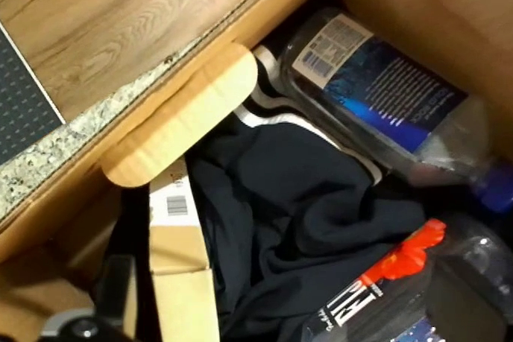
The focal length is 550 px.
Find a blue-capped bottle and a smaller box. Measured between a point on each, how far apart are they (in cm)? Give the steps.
Blue-capped bottle: pixel (391, 109), depth ≈ 34.9 cm
Smaller box: pixel (182, 275), depth ≈ 24.1 cm
Offset across the image ≈ 16.4 cm
Depth offset = 34.9 - 24.1 = 10.8 cm
Total distance = √(offset across the image² + depth offset²) = √(16.4² + 10.8²) = 19.6 cm
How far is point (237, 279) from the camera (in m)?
0.394
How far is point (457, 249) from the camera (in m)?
0.333
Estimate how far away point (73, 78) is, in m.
1.332
